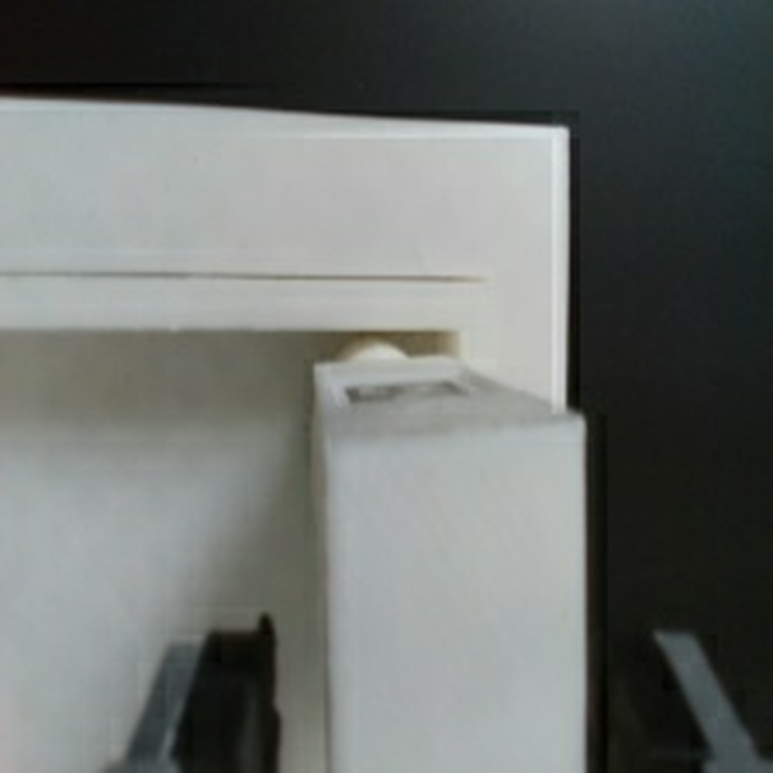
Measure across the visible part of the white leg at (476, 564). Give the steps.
Actual span ≈ 3.0 cm
Edges: (325, 566), (583, 563)
Span in the image = √((583 − 325)² + (566 − 563)²) = 258 px
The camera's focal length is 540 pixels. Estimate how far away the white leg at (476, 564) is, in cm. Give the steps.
Distance = focal length × actual span / span in the image = 540 × 3.0 / 258 = 6.3 cm
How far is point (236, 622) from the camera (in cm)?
14.9
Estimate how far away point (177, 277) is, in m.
0.12
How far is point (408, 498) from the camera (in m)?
0.06
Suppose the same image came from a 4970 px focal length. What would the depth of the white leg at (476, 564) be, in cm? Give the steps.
Distance = focal length × actual span / span in the image = 4970 × 3.0 / 258 = 57.8 cm
